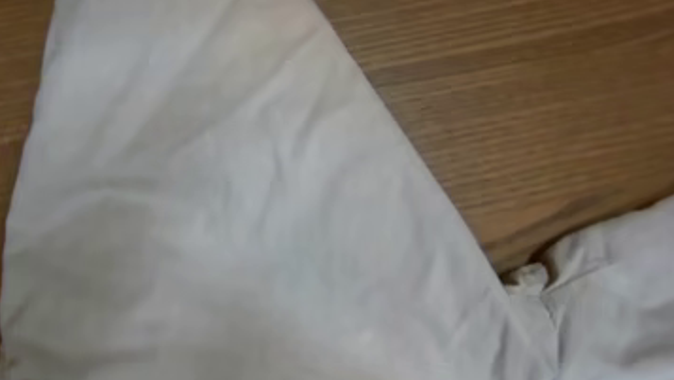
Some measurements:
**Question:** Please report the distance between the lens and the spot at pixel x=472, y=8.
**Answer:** That's 367 mm.

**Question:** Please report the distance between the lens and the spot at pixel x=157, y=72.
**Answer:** That's 290 mm.

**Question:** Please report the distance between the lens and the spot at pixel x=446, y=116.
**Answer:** That's 354 mm.

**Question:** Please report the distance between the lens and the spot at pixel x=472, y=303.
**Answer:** That's 315 mm.

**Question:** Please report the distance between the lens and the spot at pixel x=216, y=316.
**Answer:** That's 302 mm.

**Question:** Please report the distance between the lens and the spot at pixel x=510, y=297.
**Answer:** That's 323 mm.

